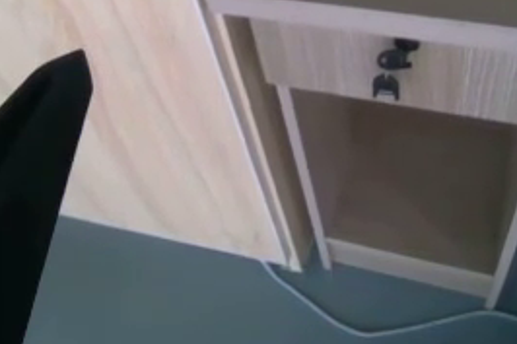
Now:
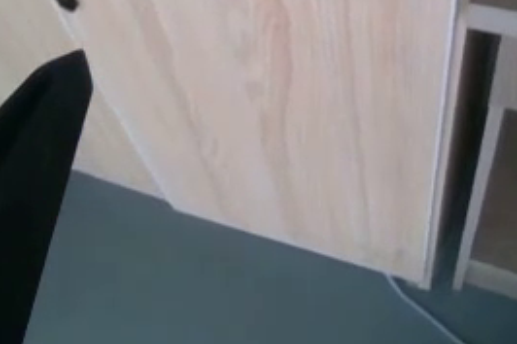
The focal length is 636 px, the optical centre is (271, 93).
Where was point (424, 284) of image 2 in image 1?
[294, 266]
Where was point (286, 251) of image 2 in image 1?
[170, 246]
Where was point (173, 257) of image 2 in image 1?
[63, 261]
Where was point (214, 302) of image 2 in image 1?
[100, 300]
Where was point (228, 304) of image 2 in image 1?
[113, 301]
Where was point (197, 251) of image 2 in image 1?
[85, 253]
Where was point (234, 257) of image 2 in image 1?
[120, 256]
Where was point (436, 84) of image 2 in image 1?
[211, 68]
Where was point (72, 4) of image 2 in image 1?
out of view
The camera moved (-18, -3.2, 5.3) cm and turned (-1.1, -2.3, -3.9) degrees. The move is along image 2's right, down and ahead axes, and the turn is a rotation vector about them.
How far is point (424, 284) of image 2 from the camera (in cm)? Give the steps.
Match in image 1: (294, 266)
Lens distortion: small
With the camera's turn undone = (294, 266) rotated by (1.1, 2.3, 3.9) degrees = (308, 255)
Disparity in x = 308 − 424 = -116 px
Pixels from centre = 308 − 271 = 37 px
Depth = (focal length × move right − pixels from centre × move ahead) / disparity = (636 × (-18) − 37 × 5.3) / (-116) = (-11448 − 196.1) / (-116) = -11644.1 / (-116) = 100.4 cm
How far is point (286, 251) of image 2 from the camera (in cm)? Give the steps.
Match in image 1: (170, 246)
Lens distortion: small
With the camera's turn undone = (170, 246) rotated by (1.1, 2.3, 3.9) degrees = (187, 226)
Disparity in x = 187 − 286 = -99 px
Pixels from centre = 187 − 271 = -84 px
Depth = (focal length × move right − pixels from centre × move ahead) / disparity = (636 × (-18) − (-84) × 5.3) / (-99) = (-11448 − (-445.2)) / (-99) = -11002.8 / (-99) = 111.1 cm
